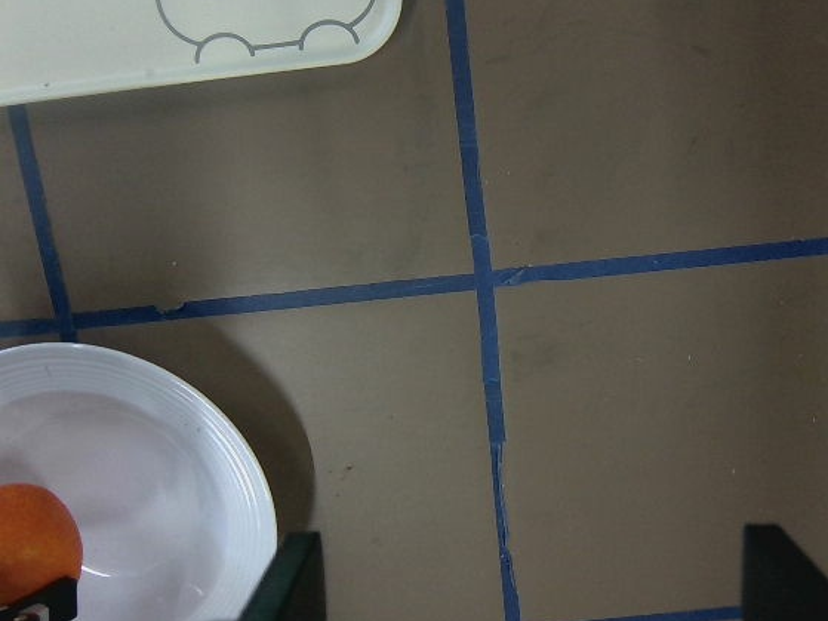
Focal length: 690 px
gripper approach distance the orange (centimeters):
19.7
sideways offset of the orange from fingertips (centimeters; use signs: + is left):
24.7
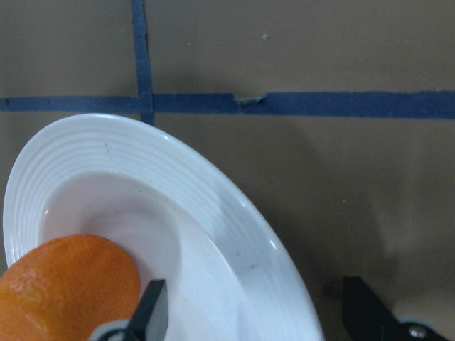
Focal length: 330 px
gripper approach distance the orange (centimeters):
0.8
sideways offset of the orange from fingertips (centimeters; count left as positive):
9.0
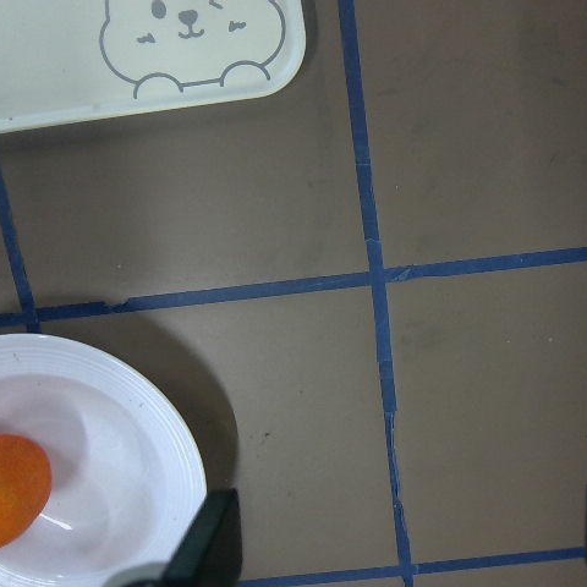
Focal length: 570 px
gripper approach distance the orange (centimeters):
20.7
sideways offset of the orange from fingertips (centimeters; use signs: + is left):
24.8
